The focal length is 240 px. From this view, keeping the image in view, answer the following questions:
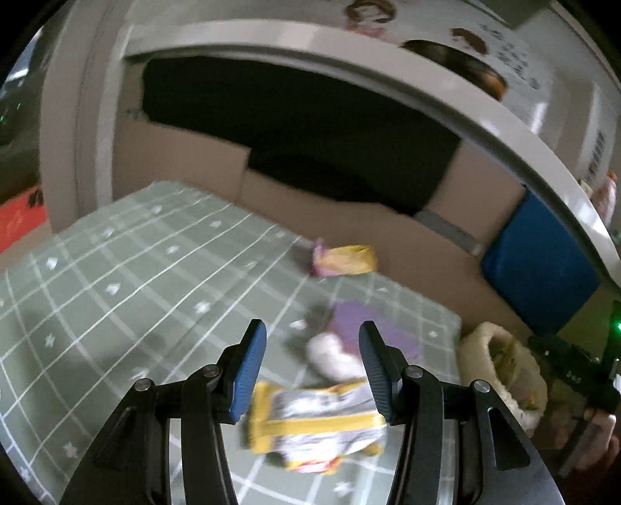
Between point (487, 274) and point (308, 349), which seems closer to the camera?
point (308, 349)

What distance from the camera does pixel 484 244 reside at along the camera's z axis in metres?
0.32

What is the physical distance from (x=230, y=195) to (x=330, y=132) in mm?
223

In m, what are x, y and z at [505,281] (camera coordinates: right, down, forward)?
(0.351, 0.035, 0.324)

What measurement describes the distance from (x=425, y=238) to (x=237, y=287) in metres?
0.29

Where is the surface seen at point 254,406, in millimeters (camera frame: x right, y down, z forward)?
(-43, 113, 157)

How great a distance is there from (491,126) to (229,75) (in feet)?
1.36

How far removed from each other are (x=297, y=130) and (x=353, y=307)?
259 mm

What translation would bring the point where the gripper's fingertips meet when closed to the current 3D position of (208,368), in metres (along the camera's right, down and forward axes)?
(-0.037, 0.004, -0.055)

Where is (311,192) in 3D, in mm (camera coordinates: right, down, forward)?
(2, -108, 365)

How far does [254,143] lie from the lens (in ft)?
1.16

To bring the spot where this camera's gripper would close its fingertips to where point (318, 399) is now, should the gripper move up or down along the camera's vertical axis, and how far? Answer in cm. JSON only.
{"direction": "down", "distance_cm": 7.6}

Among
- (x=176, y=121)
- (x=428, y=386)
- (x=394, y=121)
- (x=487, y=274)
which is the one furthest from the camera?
(x=176, y=121)

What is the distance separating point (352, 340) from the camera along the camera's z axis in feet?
0.72

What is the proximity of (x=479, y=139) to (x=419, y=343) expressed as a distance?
31.5 centimetres

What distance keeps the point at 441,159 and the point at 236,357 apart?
13.36 inches

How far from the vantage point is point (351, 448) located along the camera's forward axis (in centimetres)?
14.0

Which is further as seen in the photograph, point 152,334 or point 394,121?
point 394,121

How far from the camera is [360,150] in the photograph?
11.89 inches

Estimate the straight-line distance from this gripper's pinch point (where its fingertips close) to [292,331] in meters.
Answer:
0.12

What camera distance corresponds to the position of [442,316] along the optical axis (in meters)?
0.36

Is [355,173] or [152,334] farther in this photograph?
[355,173]

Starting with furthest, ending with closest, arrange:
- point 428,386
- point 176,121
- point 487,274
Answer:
1. point 176,121
2. point 487,274
3. point 428,386

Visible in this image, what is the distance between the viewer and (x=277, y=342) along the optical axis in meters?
0.22

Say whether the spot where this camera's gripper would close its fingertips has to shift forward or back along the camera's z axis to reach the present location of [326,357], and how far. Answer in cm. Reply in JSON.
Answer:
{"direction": "forward", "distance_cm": 7.1}

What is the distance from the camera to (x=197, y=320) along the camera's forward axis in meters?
0.21

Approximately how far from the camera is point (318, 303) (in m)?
0.29
